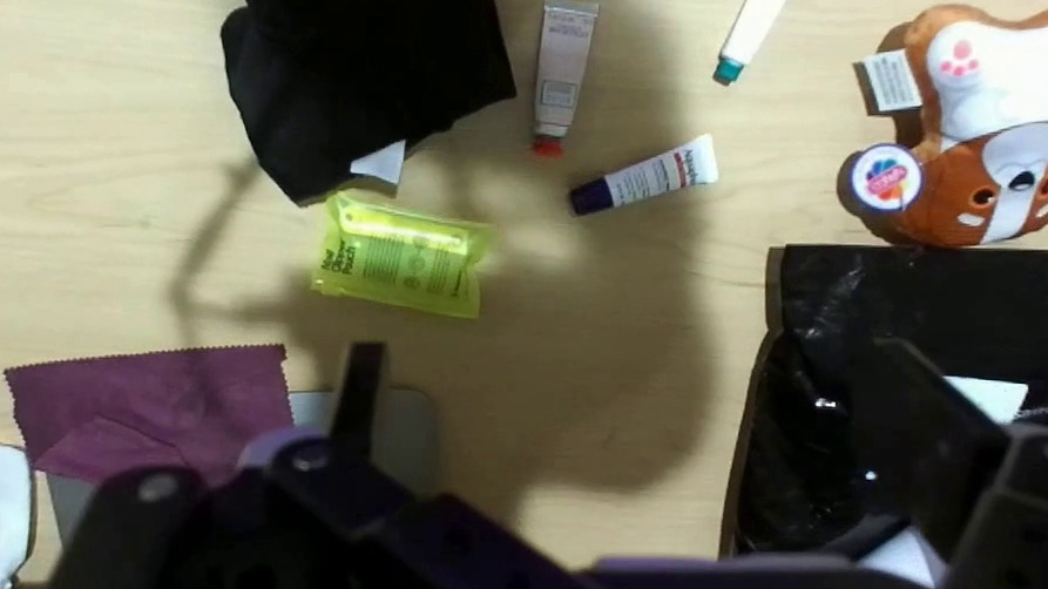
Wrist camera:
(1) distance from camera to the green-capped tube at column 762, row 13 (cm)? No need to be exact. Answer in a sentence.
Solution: The distance from the camera to the green-capped tube at column 762, row 13 is 45cm.
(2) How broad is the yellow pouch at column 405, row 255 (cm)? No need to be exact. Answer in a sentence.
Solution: A gripper closing on the yellow pouch at column 405, row 255 needs an opening of about 6cm.
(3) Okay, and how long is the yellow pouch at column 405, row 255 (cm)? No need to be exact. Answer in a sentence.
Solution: The maximum extent of the yellow pouch at column 405, row 255 is roughly 9cm.
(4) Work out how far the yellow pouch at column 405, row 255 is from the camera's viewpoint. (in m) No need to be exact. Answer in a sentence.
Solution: In camera coordinates, the yellow pouch at column 405, row 255 has a depth of 0.48m.
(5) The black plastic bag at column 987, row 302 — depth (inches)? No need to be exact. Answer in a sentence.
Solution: The range from the camera to the black plastic bag at column 987, row 302 is 20in.
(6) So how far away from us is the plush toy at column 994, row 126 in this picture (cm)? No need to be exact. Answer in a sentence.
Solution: In this image, the depth of the plush toy at column 994, row 126 is roughly 44cm.
